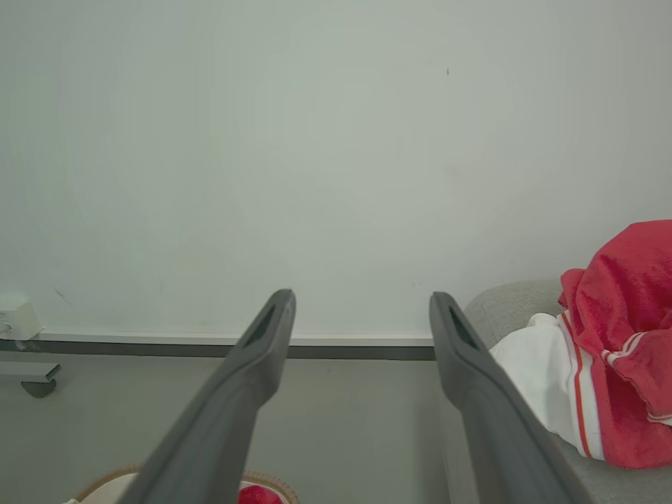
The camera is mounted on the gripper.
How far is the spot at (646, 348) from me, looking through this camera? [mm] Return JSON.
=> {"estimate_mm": 200}
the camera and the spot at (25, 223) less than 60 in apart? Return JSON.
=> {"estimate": true}
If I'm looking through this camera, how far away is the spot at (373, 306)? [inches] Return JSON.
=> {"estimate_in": 28.8}
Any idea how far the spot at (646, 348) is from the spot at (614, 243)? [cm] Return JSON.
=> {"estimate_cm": 10.1}
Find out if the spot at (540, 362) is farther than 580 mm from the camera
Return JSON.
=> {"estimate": false}
